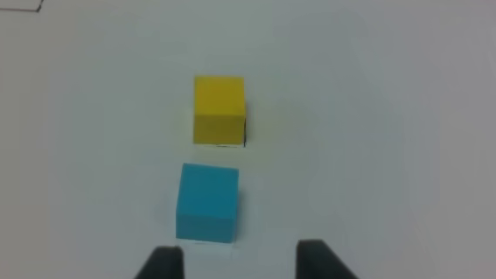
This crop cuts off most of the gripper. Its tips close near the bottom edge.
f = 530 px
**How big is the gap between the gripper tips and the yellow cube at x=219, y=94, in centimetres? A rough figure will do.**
31 cm

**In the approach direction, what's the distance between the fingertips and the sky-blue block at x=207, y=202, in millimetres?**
220 mm

